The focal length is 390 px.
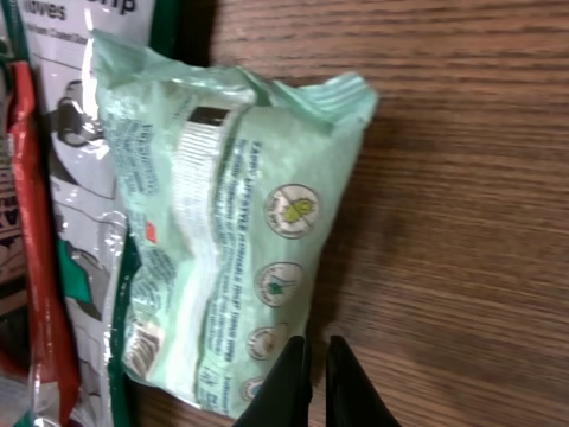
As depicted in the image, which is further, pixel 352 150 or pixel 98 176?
pixel 98 176

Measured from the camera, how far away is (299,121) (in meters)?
0.085

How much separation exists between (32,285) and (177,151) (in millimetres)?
99

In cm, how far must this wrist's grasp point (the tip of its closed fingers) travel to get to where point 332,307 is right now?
3.3

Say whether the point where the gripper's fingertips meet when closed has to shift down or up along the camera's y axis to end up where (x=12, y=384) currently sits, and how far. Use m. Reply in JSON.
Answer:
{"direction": "down", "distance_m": 0.033}

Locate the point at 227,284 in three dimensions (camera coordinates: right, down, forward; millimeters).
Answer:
(-14, 18, 98)

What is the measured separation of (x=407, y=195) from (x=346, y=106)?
0.037m

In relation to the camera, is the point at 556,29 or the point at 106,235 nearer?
the point at 556,29

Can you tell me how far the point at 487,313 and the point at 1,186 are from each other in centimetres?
17.7

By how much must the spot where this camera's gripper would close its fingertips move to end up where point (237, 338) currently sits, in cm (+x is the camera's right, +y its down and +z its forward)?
(-2.0, -0.2, 0.8)

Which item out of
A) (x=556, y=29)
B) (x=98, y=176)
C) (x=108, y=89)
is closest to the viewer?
(x=556, y=29)

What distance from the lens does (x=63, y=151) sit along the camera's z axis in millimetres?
135

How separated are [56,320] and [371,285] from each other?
124 millimetres

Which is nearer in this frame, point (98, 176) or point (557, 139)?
point (557, 139)

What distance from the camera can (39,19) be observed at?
0.131 m

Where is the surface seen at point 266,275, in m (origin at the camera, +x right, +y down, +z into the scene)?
(-0.004, 0.015, 0.092)

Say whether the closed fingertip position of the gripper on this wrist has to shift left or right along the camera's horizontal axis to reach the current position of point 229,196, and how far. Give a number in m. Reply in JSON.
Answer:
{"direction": "left", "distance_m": 0.020}

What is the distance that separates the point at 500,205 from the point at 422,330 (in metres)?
0.044

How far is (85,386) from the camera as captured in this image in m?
0.167

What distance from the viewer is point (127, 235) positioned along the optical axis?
134 millimetres

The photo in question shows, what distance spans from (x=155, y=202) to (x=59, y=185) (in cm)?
5.9

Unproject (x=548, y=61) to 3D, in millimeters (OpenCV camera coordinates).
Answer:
(62, -36, 84)

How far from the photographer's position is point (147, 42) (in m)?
0.119

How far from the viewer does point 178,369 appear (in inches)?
4.71

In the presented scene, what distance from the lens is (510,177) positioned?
0.304ft

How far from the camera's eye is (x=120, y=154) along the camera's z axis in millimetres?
107

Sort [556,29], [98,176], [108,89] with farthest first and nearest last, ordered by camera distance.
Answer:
[98,176]
[108,89]
[556,29]
